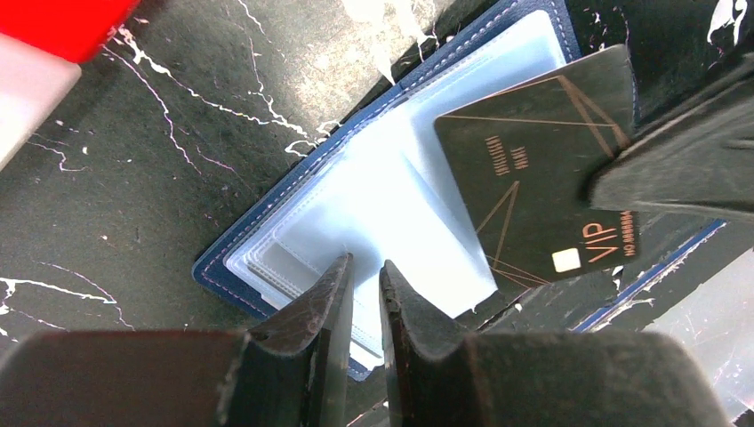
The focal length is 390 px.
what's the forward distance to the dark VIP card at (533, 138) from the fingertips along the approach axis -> 10 millimeters
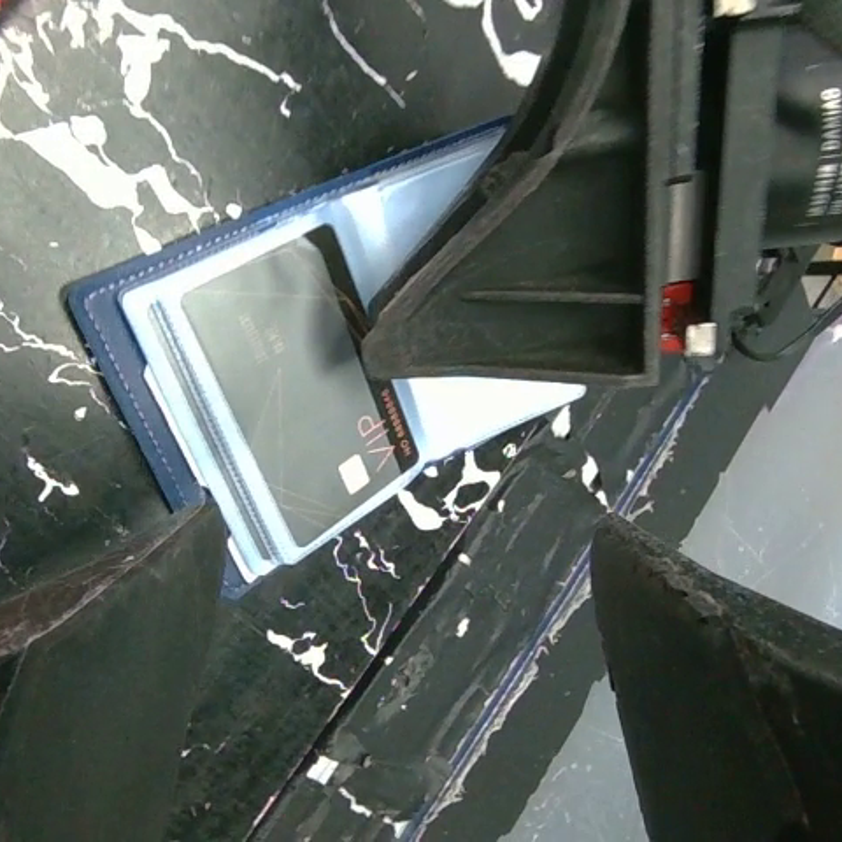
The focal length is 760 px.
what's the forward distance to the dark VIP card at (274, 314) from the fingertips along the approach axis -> 82 millimeters
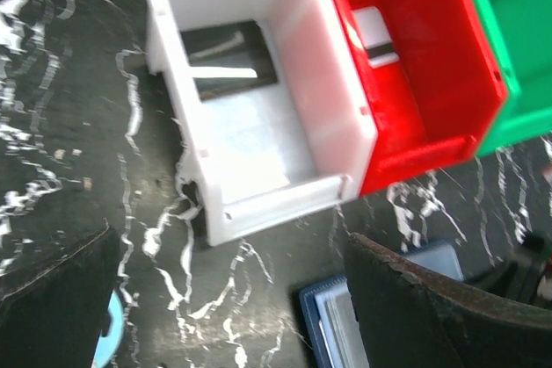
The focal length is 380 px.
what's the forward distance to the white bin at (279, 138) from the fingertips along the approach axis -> 155 millimeters
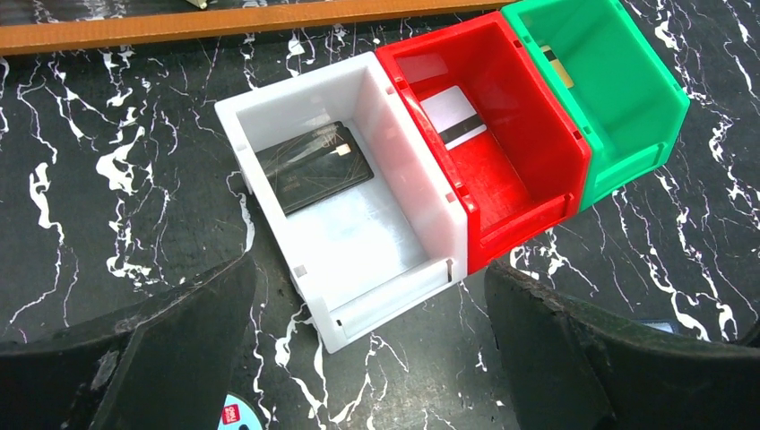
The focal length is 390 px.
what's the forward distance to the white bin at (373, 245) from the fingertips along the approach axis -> 109 millimeters
